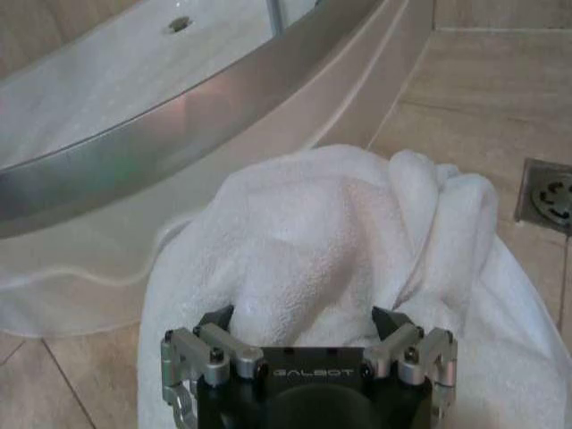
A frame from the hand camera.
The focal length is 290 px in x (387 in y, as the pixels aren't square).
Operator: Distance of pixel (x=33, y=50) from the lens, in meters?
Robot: 0.799 m
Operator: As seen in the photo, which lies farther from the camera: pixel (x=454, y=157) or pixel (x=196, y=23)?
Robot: pixel (x=196, y=23)
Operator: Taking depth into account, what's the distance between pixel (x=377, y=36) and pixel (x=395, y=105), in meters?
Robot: 0.137 m
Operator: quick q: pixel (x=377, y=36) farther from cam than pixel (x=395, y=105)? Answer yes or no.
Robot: no
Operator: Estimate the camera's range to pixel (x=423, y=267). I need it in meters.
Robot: 0.270 m
